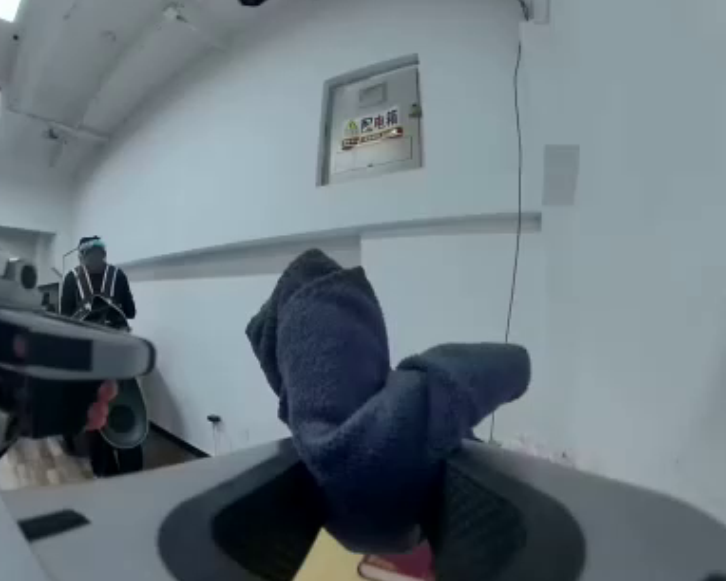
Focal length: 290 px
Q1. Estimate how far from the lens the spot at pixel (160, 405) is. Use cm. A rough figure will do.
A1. about 197 centimeters

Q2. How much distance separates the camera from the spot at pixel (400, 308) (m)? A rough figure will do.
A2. about 1.07 meters

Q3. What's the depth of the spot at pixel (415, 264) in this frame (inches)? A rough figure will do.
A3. about 41 inches

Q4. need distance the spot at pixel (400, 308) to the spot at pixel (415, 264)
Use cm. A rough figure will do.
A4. about 17 centimeters

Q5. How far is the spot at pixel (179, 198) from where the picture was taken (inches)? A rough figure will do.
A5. about 65 inches

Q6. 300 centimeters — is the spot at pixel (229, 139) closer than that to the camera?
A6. yes

